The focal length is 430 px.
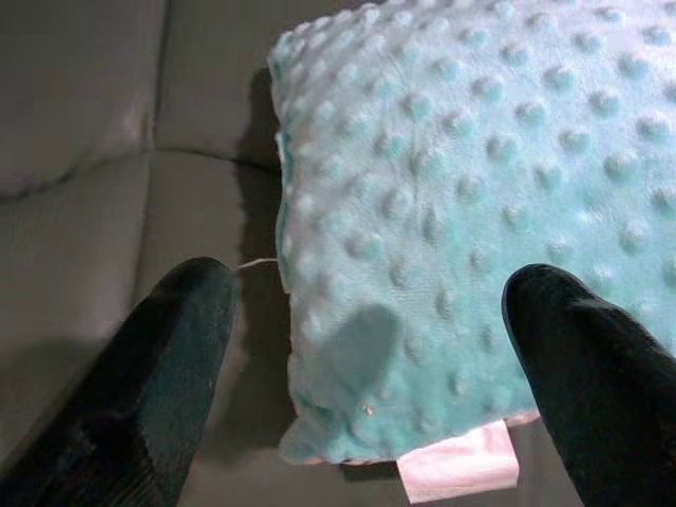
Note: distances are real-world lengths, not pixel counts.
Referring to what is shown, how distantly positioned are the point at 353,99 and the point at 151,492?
0.166m

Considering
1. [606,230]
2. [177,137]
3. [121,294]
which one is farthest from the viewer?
[177,137]

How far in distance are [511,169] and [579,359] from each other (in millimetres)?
101

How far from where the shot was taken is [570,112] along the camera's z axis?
0.543 ft

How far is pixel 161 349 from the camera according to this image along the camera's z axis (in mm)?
68

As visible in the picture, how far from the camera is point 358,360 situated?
0.163 m

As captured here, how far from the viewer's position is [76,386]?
0.062 meters

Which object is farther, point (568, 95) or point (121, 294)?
point (121, 294)

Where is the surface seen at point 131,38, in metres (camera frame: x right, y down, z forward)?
(-0.166, -0.168, 0.336)

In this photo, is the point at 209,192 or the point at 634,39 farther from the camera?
the point at 209,192

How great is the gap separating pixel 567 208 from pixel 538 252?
2.0 cm

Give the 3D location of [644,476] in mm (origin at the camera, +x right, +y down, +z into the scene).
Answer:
(42, 32, 62)

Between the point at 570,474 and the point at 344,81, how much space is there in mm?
172

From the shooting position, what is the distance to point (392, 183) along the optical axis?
0.560 ft

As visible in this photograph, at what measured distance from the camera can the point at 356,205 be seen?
0.568 ft

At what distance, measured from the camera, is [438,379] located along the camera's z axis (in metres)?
0.157

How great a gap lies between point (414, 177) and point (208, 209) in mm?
166

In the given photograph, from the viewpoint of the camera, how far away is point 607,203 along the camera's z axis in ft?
0.514

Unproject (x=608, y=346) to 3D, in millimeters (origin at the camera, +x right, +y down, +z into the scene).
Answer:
(43, 15, 70)

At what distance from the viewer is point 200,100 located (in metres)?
0.318

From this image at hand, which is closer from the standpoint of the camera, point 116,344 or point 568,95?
point 116,344

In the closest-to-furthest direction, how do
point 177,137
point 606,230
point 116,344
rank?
1. point 116,344
2. point 606,230
3. point 177,137

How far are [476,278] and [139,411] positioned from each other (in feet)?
0.405
